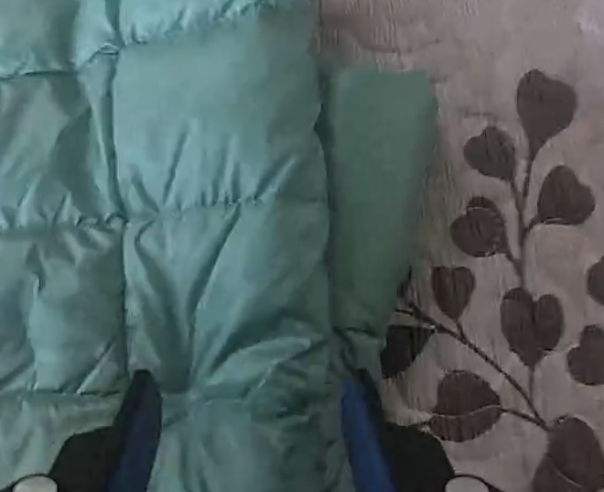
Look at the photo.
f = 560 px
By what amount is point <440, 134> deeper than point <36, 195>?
Approximately 3.2 cm.

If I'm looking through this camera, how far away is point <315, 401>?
Approximately 13.9 cm.

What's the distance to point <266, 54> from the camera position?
Approximately 15.2 cm.

